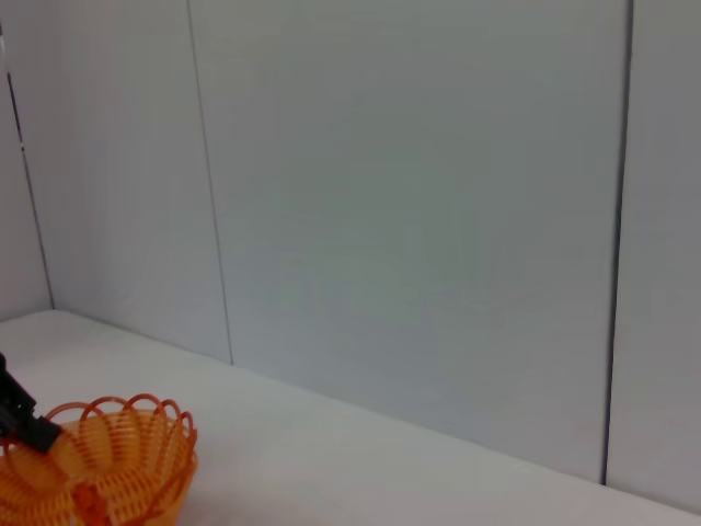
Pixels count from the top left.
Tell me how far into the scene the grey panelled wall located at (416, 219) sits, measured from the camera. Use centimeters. 51.0 cm
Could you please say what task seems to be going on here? The gripper seems to be reaching into an orange basket, perhaps to pick up or put down an item.
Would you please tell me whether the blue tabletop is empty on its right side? The tabletop is white, and yes.
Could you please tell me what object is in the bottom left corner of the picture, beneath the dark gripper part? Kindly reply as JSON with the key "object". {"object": "basket"}
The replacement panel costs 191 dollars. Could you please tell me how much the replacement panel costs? The replacement panel costs 191 dollars.
